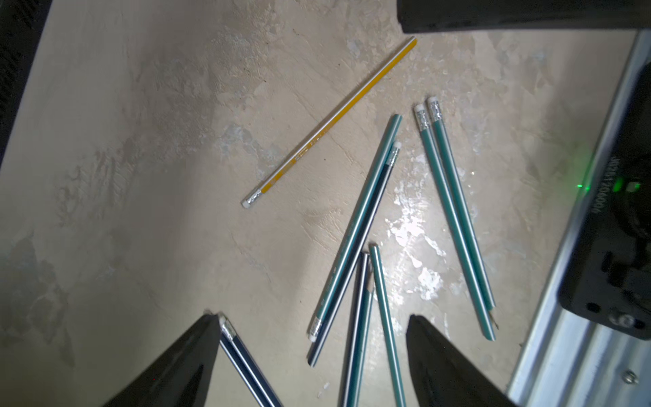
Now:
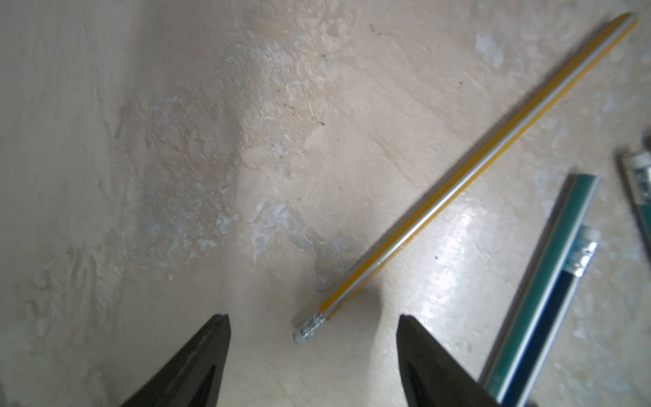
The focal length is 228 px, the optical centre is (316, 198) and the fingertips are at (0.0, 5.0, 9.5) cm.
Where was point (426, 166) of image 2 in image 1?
[320, 108]
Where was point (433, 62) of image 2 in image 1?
[325, 52]
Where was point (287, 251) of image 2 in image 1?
[241, 155]
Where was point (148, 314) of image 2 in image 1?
[148, 195]
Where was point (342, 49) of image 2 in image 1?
[277, 41]
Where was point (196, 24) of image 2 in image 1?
[194, 18]
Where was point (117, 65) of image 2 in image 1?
[141, 37]
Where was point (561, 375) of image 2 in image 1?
[388, 225]
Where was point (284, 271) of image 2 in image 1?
[239, 167]
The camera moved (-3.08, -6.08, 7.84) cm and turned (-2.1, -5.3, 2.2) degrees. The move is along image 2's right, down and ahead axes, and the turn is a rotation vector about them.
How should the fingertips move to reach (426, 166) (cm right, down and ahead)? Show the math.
Same point in image 1: (320, 108)
Lens distortion: small
With the camera's turn undone = (320, 108) rotated by (2.1, 5.3, -2.2) degrees = (338, 97)
Shift in x = 338 - 426 = -88 px
Pixels from centre = 338 - 316 = 22 px
Depth = (focal length * move right - pixels from centre * move ahead) / shift = (228 * (-3.08) - 22 * 7.84) / (-88) = (-702.24 - 172.48) / (-88) = -874.72 / (-88) = 9.9 cm
Right of the camera = (x - centre x) * depth / focal length = (426 - 316) * 9.9 / 228 = 4.8 cm
Down from the camera = (y - centre y) * depth / focal length = (166 - 198) * 9.9 / 228 = -1.4 cm
Offset = (right, down, depth) - fingertips = (4.8, -1.4, 9.9) - (0.0, 5.0, 9.5) = (4.8, -6.4, 0.4) cm
Between the fingers? no
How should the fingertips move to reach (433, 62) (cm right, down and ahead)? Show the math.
Same point in image 1: (325, 52)
Lens distortion: small
With the camera's turn undone = (325, 52) rotated by (2.1, 5.3, -2.2) degrees = (341, 38)
Shift in x = 341 - 433 = -92 px
Pixels from centre = 341 - 316 = 25 px
Depth = (focal length * move right - pixels from centre * move ahead) / shift = (228 * (-3.08) - 25 * 7.84) / (-92) = (-702.24 - 196) / (-92) = -898.24 / (-92) = 9.8 cm
Right of the camera ≈ 5.0 cm
Down from the camera ≈ -5.4 cm
Offset = (right, down, depth) - fingertips = (5.0, -5.4, 9.8) - (0.0, 5.0, 9.5) = (5.0, -10.4, 0.3) cm
Between the fingers? no
